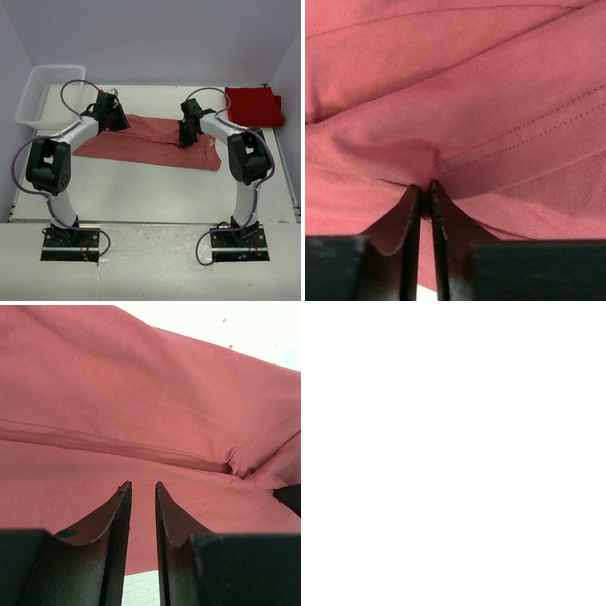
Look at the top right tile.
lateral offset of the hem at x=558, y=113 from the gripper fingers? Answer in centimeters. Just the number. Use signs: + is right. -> 5.4
